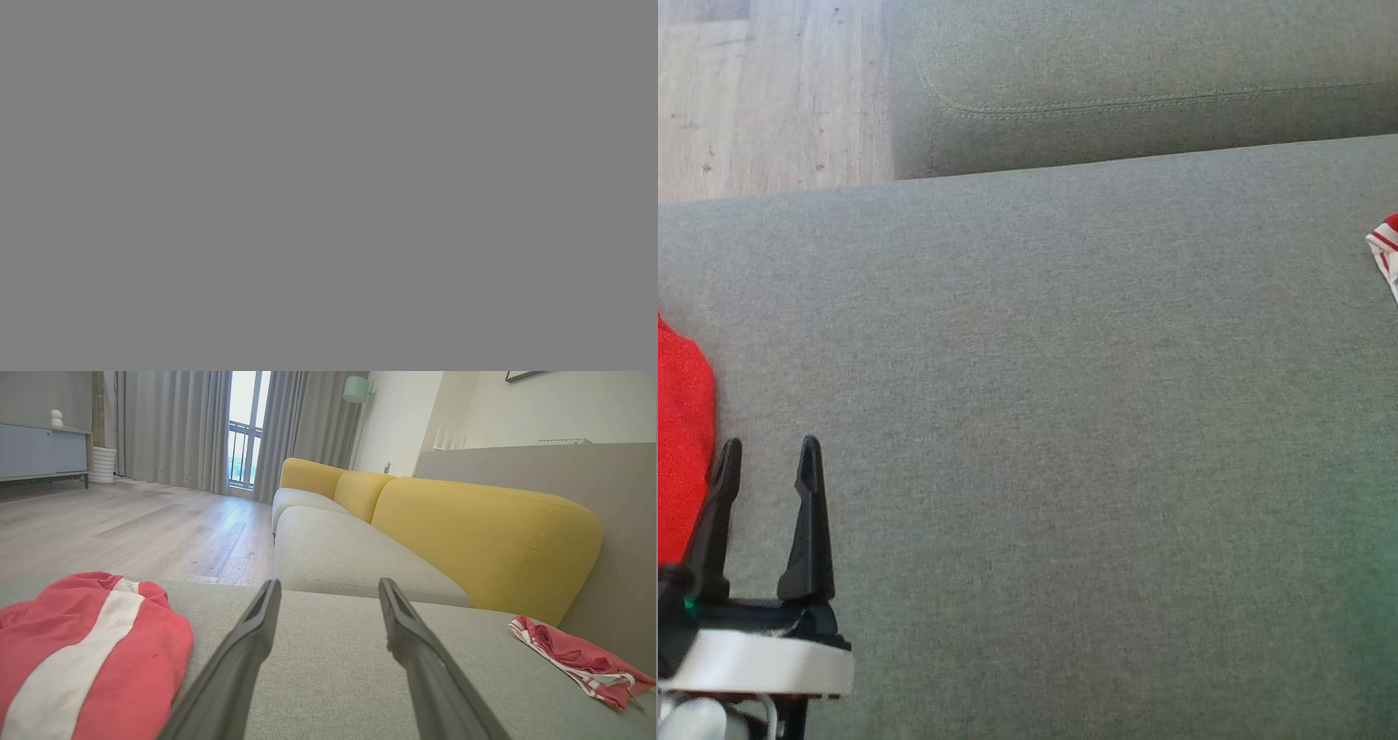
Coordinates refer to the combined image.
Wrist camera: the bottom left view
Query: I'd like the distance from the camera to point (494, 550). I need it in meters. Just the number.
Result: 0.763
Query: Which is nearer to us in this shot, point (312, 450) or point (225, 689)?
Result: point (225, 689)
Query: How far does point (565, 527) lie from the point of view of this shot? I need it in meters. Just the number.
Result: 0.666
Query: Need to know if point (180, 502) is further from the camera than point (601, 686). Write 1 for yes and 0 for no.
Result: 1
Query: I'd like the distance from the camera to point (496, 506). I need it in meters. Just the number.
Result: 0.798
Query: how far apart point (225, 689) and point (565, 527)
I need it in meters. Just the number.
Result: 0.919
Query: Distance of point (494, 550) relative to point (601, 686)? I need it in meters. Just the number.
Result: 0.507
